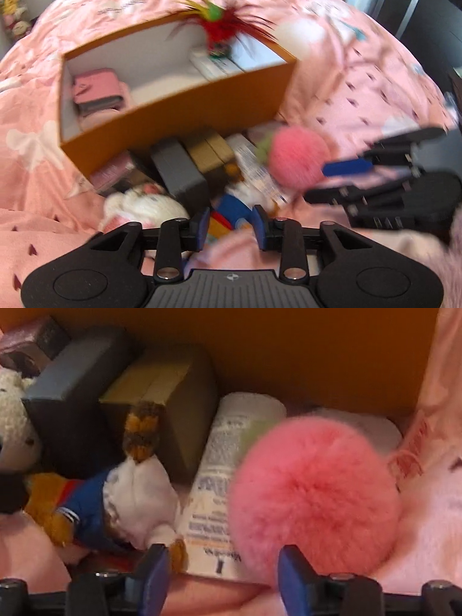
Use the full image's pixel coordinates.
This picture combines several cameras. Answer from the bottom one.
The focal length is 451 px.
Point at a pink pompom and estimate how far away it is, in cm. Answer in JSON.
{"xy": [317, 489], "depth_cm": 17.7}
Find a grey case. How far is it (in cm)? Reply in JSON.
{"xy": [72, 399], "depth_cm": 22.6}
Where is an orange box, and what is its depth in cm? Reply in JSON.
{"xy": [234, 315], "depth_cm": 24.0}
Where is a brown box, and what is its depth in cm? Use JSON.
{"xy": [168, 399], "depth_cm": 23.2}
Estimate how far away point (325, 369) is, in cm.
25.6
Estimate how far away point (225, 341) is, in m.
0.259
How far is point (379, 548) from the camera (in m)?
0.172
